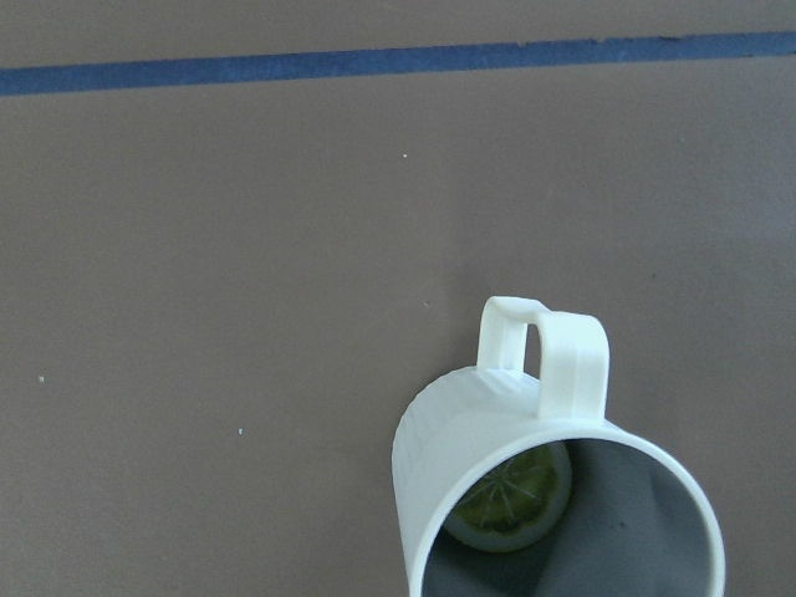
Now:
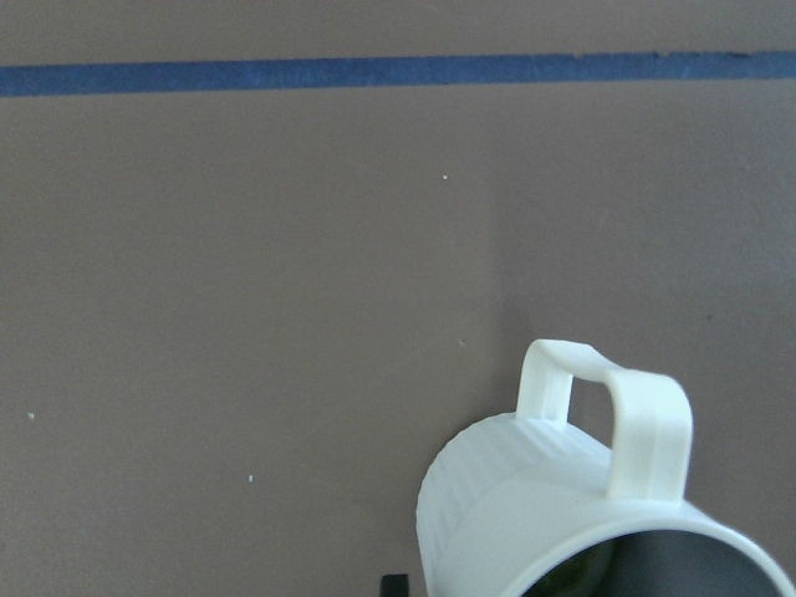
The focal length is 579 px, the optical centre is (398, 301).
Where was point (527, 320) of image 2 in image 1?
[485, 283]
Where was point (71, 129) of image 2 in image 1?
[69, 124]
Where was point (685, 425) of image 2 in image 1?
[602, 355]
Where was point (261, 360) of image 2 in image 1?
[246, 325]
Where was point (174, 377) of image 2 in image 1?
[168, 342]
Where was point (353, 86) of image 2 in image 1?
[320, 77]
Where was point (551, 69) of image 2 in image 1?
[498, 55]
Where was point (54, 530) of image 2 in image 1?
[65, 483]
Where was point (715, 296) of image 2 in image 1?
[656, 257]
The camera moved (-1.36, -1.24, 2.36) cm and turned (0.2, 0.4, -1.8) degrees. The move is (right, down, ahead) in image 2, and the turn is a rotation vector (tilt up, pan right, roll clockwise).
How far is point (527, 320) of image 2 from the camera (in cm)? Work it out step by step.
In image 1: (485, 283)
Lens distortion: small
With the camera's turn undone = (485, 283) rotated by (-0.2, -0.4, 1.8) degrees = (481, 288)
Parallax in x = 481 - 527 = -46 px
Pixels from centre = 481 - 398 = 83 px
Depth = (focal length * move right - pixels from centre * move ahead) / parallax = (579 * (-1.36) - 83 * 2.36) / (-46) = (-787.44 - 195.88) / (-46) = -983.32 / (-46) = 21.4 cm
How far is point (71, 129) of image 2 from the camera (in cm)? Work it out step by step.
In image 1: (69, 124)
Lens distortion: small
With the camera's turn undone = (69, 124) rotated by (-0.2, -0.4, 1.8) degrees = (70, 115)
Parallax in y = 115 - 129 = -14 px
Pixels from centre = 115 - 301 = -186 px
Depth = (focal length * move down - pixels from centre * move ahead) / parallax = (579 * (-1.24) - (-186) * 2.36) / (-14) = (-717.96 - (-438.96)) / (-14) = -279 / (-14) = 19.9 cm
